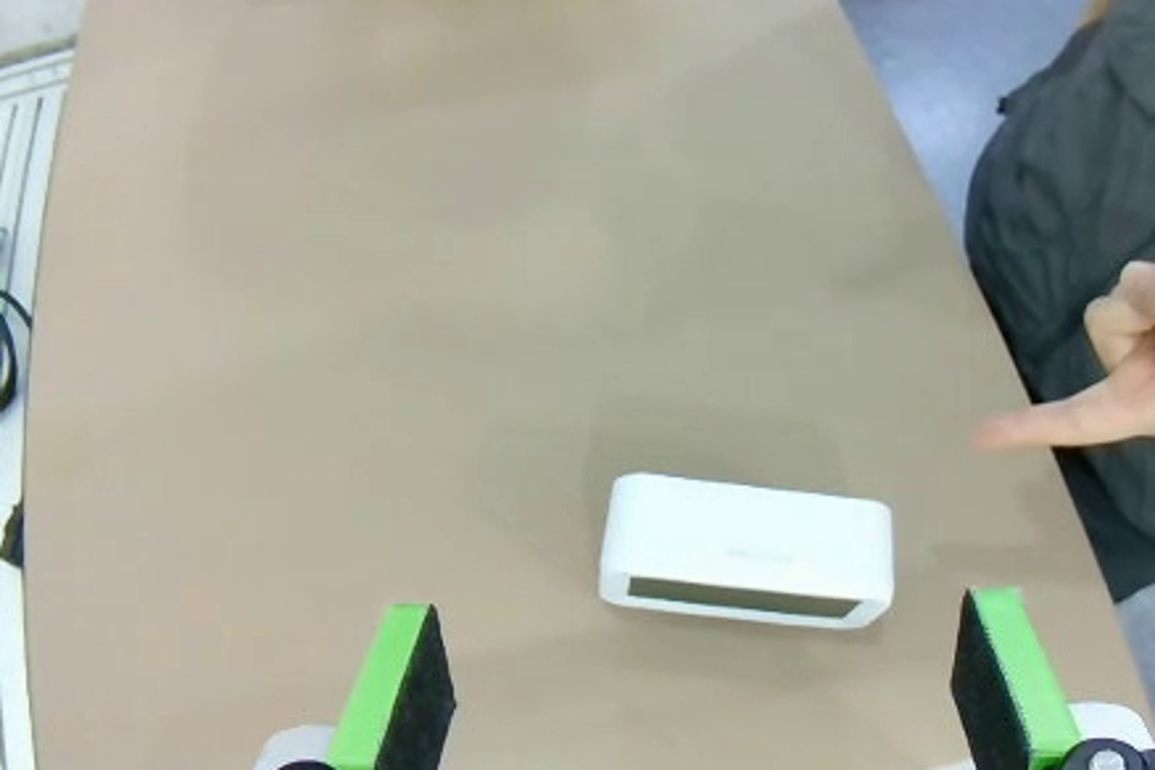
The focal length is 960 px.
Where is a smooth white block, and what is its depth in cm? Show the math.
Position in the image: (744, 549)
Opposite edges: (605, 537), (893, 569)
Size in the image = sqrt((893 - 605)^2 + (569 - 537)^2) = 290 px
Physical size ≈ 13.3 cm
Distance from the camera = focal length * physical size / size in the image = 960 * 13.3 / 290 = 44.0 cm
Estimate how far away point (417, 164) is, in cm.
59.7
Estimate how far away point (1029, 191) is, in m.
0.656
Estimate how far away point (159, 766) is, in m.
0.406
